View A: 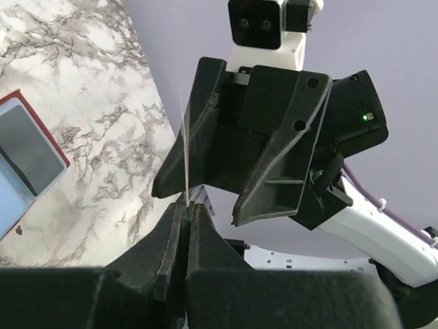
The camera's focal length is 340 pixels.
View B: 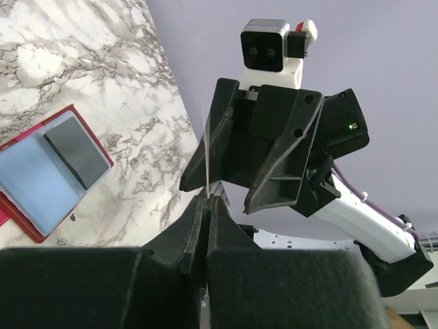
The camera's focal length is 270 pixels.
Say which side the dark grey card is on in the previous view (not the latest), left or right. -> Left
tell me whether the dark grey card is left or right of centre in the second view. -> Left
